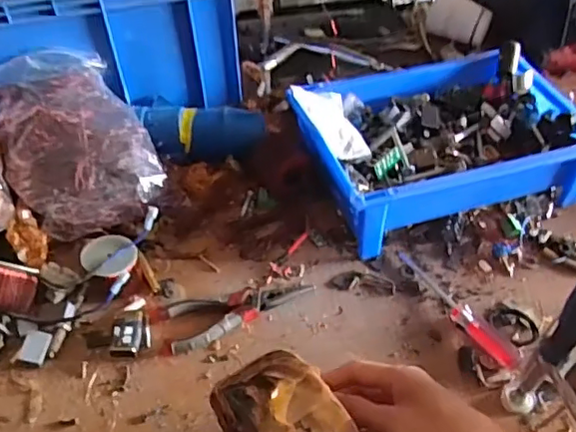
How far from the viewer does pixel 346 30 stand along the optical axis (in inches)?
39.37

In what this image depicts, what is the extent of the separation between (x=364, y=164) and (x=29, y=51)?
1.212ft

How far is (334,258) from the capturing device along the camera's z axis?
2.051 ft

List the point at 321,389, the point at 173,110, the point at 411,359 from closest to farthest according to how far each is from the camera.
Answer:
the point at 321,389 → the point at 411,359 → the point at 173,110

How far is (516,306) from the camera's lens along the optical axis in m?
0.564

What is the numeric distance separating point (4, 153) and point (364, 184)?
0.370 m

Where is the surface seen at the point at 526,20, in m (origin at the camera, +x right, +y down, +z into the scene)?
(0.359, -0.285, 0.894)

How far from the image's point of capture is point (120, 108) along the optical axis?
666 mm

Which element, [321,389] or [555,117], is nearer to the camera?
[321,389]

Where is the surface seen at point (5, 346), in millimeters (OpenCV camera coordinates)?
(-262, 125, 547)

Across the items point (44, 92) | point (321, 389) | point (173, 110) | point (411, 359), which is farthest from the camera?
point (173, 110)

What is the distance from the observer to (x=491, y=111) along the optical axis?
0.701m

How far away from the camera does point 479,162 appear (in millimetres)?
669

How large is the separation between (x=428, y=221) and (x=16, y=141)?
44.3 centimetres

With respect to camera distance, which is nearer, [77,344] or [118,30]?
[77,344]

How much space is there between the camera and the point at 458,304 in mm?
566

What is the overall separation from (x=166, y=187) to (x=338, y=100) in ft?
0.739

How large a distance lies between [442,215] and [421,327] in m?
0.144

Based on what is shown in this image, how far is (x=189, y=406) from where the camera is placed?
500 millimetres

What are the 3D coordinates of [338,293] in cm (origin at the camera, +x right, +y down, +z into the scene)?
(5.4, 8.3, 59.0)

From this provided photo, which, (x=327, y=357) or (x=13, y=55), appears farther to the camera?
(x=13, y=55)

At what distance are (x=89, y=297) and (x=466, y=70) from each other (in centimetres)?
52.1

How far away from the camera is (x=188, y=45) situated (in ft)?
2.377
